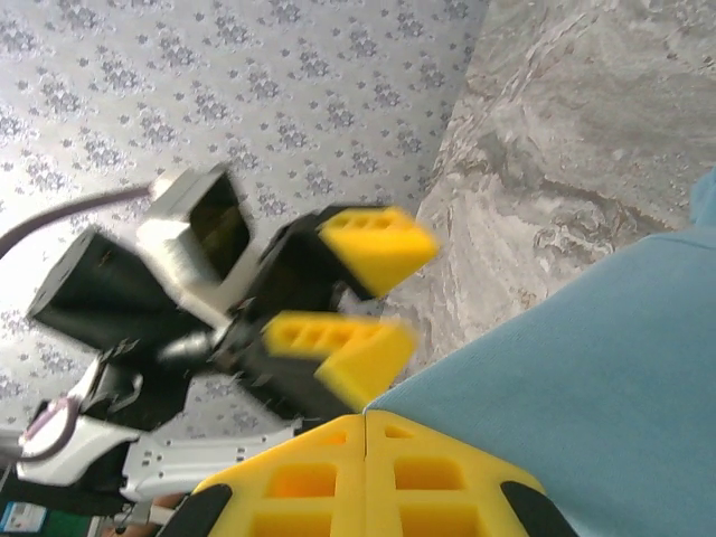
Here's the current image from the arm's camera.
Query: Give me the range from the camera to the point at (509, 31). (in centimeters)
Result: 59.3
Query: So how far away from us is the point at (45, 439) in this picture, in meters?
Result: 0.380
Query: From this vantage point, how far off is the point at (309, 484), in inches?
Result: 2.9
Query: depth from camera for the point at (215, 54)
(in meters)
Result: 0.646
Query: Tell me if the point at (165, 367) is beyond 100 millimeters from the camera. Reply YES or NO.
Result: YES
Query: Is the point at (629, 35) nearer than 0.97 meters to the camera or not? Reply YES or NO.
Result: YES
